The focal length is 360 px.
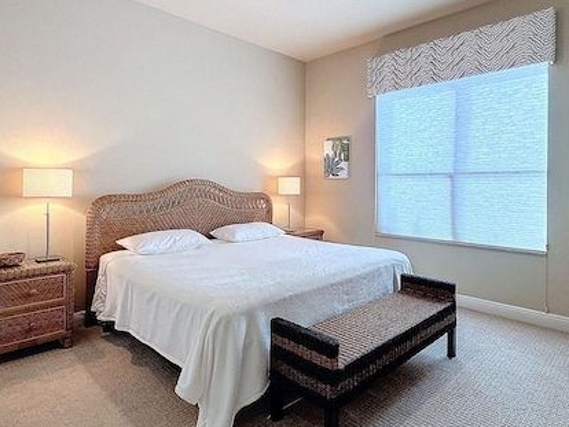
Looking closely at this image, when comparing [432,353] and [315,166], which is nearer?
[432,353]

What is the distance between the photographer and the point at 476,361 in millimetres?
2560

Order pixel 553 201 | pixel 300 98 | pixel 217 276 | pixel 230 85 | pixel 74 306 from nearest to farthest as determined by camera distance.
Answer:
1. pixel 217 276
2. pixel 553 201
3. pixel 74 306
4. pixel 230 85
5. pixel 300 98

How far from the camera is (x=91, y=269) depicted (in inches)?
135

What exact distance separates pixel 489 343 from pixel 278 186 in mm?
2949

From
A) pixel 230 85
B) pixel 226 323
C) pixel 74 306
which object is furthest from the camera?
pixel 230 85

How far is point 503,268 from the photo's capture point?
3.32 meters

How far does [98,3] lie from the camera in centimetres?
342

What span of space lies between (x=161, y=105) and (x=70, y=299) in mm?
1993

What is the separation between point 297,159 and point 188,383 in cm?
368

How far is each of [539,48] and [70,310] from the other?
443 centimetres

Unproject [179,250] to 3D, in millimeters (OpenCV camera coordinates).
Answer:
(-918, 316, 3447)

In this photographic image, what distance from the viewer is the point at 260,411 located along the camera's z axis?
7.11 ft

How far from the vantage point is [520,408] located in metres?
2.01

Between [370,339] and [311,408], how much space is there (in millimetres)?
547

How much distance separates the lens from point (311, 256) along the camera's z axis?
3062 mm

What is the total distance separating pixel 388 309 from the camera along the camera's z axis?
2432 millimetres

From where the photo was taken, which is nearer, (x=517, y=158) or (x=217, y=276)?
(x=217, y=276)

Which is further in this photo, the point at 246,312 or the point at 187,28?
the point at 187,28

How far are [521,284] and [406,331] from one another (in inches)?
73.2

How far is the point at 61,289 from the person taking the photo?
9.90 ft

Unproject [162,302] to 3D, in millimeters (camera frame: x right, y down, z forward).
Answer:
(-714, 527, 2348)

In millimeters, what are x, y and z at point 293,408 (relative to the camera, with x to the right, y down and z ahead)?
(69, 1102, 2167)
